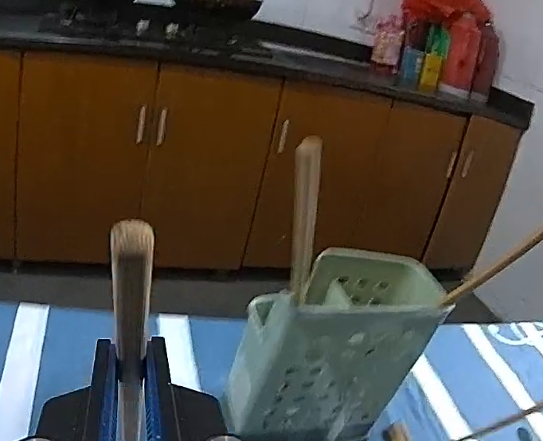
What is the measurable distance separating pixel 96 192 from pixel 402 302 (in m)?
1.206

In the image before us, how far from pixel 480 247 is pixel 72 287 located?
174.8 cm

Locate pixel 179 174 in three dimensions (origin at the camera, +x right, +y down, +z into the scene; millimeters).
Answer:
(-276, -139, 1467)

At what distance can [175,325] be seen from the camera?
1.483 feet

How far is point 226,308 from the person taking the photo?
1576 millimetres

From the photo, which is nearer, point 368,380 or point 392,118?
point 368,380

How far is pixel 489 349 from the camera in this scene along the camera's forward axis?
57.1 cm

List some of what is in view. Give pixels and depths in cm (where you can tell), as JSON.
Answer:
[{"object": "wooden chopstick", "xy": [131, 287]}, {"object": "pale green perforated utensil holder", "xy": [325, 359], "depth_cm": 30.9}]

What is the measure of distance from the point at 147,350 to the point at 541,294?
2.084m

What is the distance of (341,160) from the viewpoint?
1651 mm

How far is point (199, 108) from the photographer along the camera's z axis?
4.568ft

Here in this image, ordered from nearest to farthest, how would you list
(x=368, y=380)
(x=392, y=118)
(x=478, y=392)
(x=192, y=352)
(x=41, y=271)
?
(x=368, y=380) < (x=192, y=352) < (x=478, y=392) < (x=41, y=271) < (x=392, y=118)

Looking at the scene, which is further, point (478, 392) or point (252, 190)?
point (252, 190)

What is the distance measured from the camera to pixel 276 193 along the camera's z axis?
63.82 inches

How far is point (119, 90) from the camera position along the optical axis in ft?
4.200

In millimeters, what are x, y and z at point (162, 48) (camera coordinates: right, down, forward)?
(-283, -474, 1274)

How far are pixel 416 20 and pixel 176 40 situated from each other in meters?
1.190

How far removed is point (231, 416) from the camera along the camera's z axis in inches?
13.59
